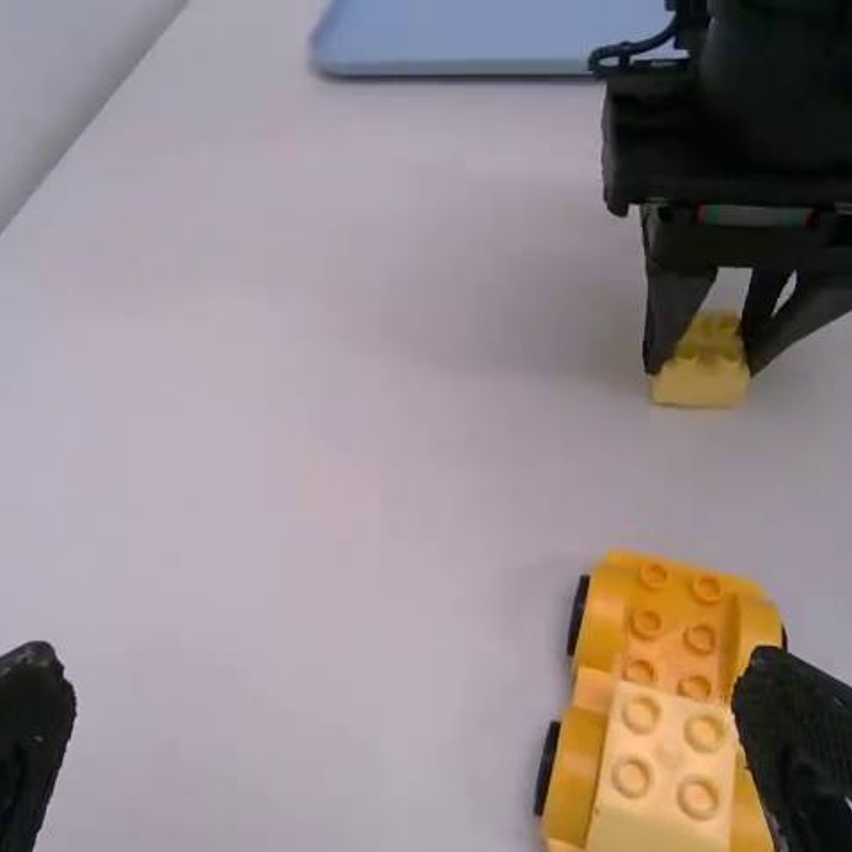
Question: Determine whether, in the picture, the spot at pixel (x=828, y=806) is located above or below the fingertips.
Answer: In the picture, the spot at pixel (x=828, y=806) is below the fingertips.

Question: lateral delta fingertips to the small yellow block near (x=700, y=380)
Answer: 11.6 centimetres right or so.

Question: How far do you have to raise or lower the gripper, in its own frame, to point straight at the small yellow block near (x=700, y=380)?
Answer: Move 2.6 centimetres down.

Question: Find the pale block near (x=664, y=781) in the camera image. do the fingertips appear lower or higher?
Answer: In the camera image, the fingertips appear higher than the pale block near (x=664, y=781).

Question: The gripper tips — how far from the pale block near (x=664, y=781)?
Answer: Around 11.7 centimetres, I'd say.

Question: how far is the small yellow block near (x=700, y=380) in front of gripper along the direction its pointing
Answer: Still 17.7 centimetres.

